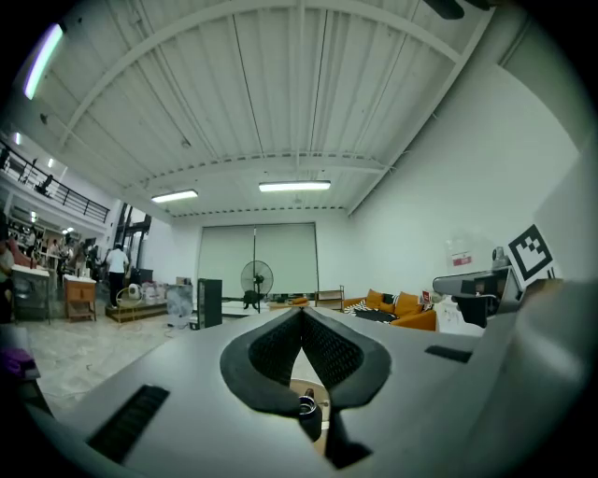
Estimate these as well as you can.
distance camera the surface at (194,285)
316 cm.

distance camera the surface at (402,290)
183 cm.

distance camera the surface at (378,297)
219 cm.

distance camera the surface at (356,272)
345 cm.

